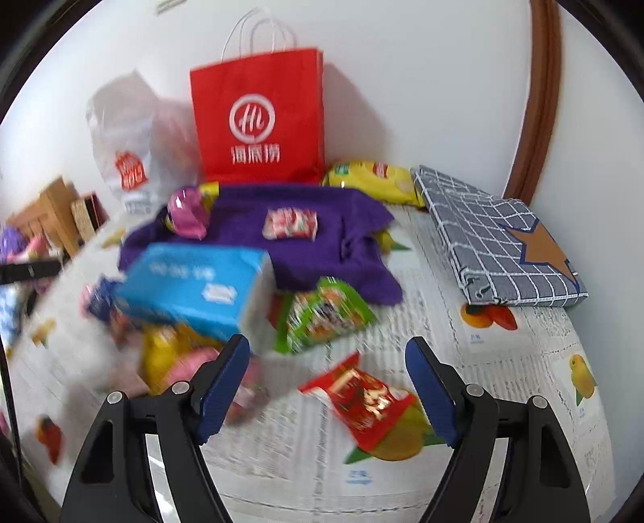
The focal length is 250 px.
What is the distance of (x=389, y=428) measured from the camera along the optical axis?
15.3 cm

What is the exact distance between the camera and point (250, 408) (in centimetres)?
16.9

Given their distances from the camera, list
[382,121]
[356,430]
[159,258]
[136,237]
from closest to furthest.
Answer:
[356,430]
[159,258]
[136,237]
[382,121]

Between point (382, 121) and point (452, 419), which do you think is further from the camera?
point (382, 121)

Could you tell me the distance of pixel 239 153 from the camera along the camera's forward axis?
1.253 ft

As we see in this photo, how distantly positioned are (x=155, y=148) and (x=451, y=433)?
1.756 ft

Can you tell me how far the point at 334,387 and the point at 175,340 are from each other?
0.392 ft

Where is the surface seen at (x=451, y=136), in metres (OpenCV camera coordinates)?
(0.263, -0.290, 0.420)

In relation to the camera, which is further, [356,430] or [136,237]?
[136,237]

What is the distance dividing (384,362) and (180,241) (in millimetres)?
328

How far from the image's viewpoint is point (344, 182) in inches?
16.06

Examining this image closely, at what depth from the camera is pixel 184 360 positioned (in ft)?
0.455

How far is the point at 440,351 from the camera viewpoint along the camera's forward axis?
8.12 inches

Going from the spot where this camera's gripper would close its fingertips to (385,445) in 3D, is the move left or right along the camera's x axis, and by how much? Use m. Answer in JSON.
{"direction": "right", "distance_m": 0.042}

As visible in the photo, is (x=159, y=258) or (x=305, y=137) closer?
(x=159, y=258)

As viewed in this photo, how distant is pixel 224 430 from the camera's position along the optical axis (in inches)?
5.92

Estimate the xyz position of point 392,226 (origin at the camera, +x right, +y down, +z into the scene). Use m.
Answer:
(0.098, -0.071, 0.361)

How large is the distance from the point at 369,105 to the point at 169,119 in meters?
0.399

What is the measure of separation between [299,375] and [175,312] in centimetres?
11.5

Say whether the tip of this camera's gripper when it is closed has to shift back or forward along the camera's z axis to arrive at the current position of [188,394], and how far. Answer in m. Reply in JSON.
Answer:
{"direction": "back", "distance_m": 0.064}

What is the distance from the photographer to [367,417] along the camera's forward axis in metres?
0.152

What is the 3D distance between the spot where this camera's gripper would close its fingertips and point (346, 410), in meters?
0.066

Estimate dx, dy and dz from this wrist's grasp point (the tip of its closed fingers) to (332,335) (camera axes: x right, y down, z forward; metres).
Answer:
(0.003, 0.017, 0.083)

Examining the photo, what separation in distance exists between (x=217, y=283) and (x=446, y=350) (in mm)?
212

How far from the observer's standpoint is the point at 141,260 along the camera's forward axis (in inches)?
8.26

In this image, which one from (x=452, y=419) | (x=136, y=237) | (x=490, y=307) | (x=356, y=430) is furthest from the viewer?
(x=136, y=237)

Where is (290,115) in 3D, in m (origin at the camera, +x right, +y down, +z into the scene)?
(-0.057, -0.248, 0.330)
